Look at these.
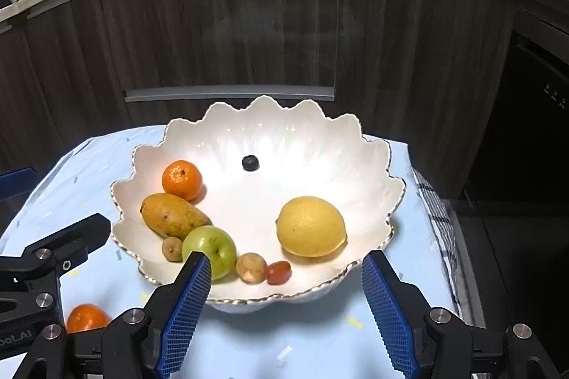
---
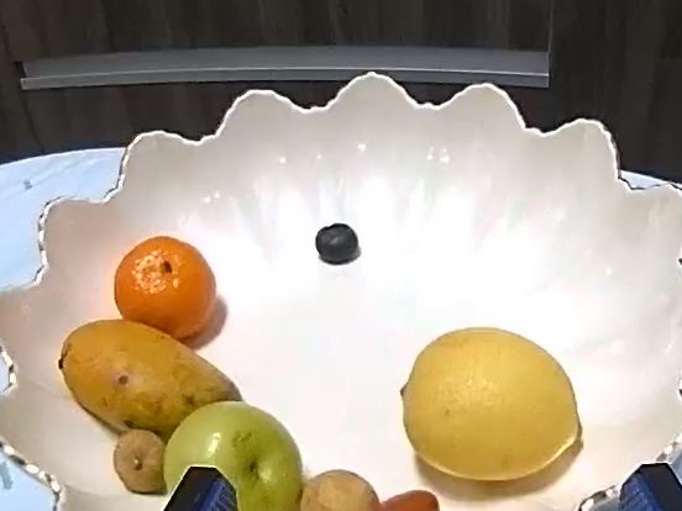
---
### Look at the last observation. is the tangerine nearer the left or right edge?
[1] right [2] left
2

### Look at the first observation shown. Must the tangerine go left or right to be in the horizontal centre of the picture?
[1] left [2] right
2

